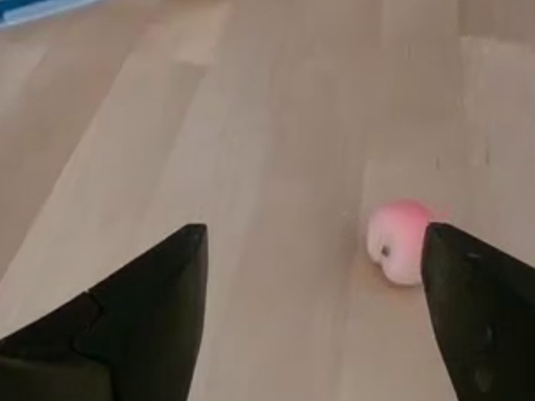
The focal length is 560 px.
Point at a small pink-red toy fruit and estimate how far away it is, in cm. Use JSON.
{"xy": [400, 219], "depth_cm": 21.9}
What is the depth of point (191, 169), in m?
0.267
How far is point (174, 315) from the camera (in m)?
0.084
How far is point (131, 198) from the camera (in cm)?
25.5
